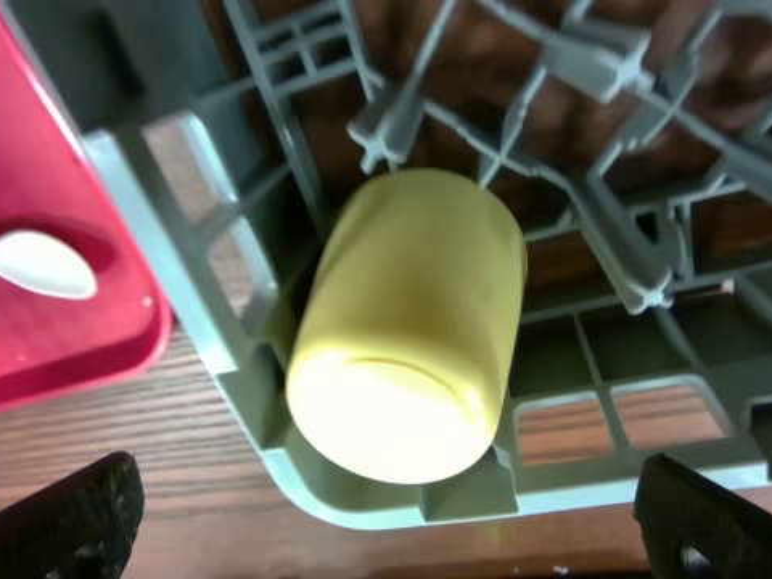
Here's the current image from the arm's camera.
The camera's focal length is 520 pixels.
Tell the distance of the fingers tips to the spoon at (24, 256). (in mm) 227 millimetres
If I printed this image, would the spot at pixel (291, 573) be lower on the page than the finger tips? yes
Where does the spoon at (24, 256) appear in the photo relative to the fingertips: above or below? above
